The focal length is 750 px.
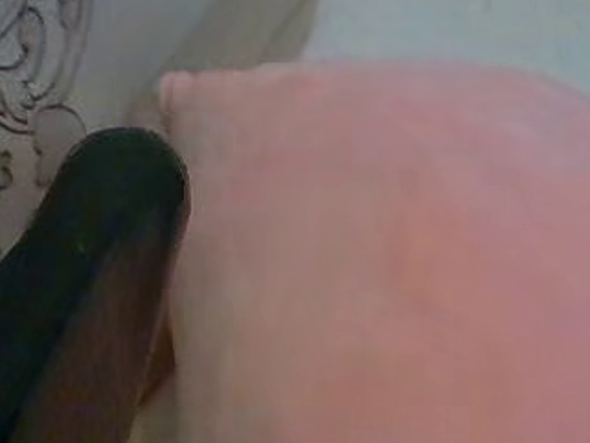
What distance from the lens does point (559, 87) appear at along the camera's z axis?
1.082ft

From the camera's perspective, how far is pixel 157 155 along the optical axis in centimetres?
9.6

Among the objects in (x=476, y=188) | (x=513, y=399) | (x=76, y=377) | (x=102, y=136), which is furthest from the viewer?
(x=476, y=188)

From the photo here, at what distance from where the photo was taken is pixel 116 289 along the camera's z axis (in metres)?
0.078

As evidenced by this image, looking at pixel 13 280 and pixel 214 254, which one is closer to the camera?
pixel 13 280

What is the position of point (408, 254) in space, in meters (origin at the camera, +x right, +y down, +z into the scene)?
(0.034, 0.010, 0.221)

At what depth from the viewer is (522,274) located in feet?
0.703

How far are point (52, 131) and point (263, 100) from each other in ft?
0.288

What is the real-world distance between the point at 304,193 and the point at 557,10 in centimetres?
67.5

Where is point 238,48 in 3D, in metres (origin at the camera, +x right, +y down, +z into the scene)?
(-0.041, -0.128, 0.552)

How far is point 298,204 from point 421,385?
0.088 m

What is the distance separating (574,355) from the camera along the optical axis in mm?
195

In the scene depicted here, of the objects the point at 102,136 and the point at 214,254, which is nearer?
the point at 102,136

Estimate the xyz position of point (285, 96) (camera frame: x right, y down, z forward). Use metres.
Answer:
(-0.003, -0.053, 0.319)

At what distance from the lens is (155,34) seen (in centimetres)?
38.5

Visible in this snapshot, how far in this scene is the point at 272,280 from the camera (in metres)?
0.233

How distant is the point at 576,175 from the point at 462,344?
0.317 ft

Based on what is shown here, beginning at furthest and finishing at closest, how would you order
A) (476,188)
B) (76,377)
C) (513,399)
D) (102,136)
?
(476,188) > (513,399) > (102,136) > (76,377)

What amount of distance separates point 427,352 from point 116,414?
0.123 metres

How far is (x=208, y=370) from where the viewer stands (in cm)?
23.0

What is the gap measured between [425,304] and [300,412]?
0.145 feet

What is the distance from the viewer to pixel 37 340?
66mm
